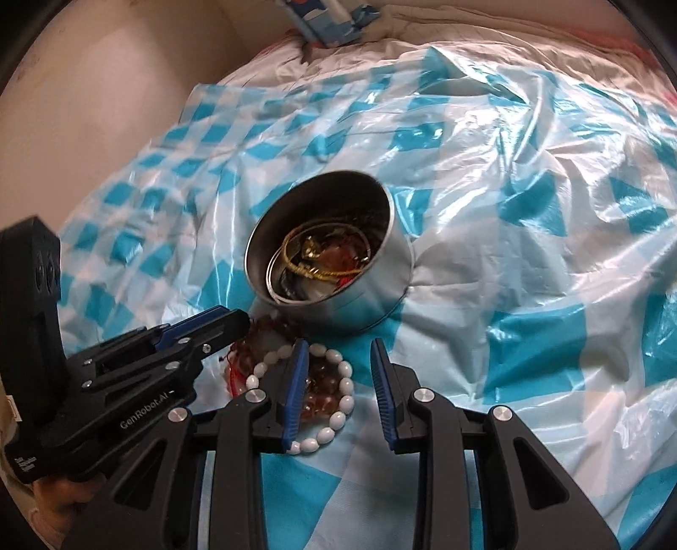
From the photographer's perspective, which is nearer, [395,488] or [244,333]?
[395,488]

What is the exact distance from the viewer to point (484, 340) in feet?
0.387

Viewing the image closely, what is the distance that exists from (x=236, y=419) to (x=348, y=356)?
0.289 feet

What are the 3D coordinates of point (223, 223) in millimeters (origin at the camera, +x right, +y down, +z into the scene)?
(-116, -60, 237)

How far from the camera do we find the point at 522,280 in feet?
0.397

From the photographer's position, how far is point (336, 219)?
18.2 cm

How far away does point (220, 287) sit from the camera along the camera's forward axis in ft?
0.668

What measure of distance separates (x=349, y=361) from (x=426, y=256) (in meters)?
0.079

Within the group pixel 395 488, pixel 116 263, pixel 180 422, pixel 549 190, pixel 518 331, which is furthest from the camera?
pixel 116 263

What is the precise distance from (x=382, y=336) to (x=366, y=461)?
0.230 feet

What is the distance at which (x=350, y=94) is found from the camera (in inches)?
15.30

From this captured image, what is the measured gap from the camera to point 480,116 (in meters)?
0.214

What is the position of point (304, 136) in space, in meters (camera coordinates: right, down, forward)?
(-0.051, -0.209, 0.324)

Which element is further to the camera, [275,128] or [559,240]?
[275,128]

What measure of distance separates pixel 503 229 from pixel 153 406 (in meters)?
0.199

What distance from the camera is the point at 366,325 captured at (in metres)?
0.150

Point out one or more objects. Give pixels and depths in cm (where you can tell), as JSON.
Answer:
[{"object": "round metal tin", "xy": [350, 308], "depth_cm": 13.1}, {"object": "white bead bracelet", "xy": [345, 385]}, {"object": "wall", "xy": [85, 105]}]

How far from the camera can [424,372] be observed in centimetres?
12.5
